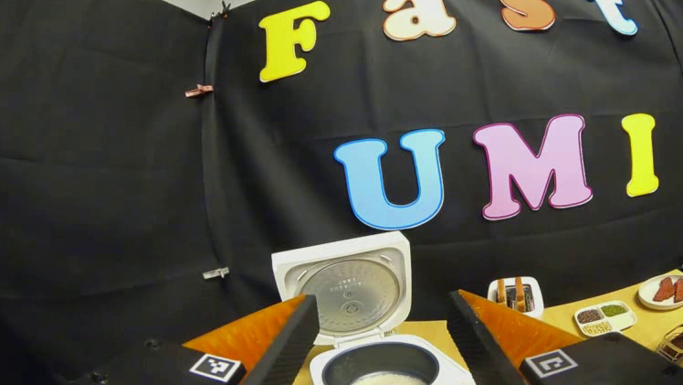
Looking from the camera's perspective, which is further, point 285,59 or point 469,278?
point 285,59

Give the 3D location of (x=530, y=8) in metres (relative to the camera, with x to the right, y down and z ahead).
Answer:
(0.606, -0.666, 0.615)

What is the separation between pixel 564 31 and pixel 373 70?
26.62 inches

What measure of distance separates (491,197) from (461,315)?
2.392 feet

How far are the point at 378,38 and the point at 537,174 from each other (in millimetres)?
682

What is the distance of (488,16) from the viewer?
67.6 centimetres

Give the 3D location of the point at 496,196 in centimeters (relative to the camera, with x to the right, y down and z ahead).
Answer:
(43.5, 2.1, 74.3)

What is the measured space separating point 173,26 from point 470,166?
1.205 metres

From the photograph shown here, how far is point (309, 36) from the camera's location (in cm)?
87.0

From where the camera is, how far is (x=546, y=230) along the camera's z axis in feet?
2.298

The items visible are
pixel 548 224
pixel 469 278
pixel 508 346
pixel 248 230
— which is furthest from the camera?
pixel 248 230

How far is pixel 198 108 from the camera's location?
97.5cm

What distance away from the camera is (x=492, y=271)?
765 mm

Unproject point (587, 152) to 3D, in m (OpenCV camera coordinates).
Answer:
(0.723, -0.112, 0.630)

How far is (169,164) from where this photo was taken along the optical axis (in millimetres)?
851

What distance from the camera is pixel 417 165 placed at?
810 millimetres

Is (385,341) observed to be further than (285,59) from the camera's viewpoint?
No

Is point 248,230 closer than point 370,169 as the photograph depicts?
No

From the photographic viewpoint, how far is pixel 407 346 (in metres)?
0.474

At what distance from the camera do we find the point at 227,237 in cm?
100.2

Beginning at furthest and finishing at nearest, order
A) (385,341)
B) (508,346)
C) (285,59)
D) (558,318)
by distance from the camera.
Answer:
(285,59) > (558,318) > (385,341) > (508,346)

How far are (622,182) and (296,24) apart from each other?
1.280 meters

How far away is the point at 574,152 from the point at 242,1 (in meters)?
1.434
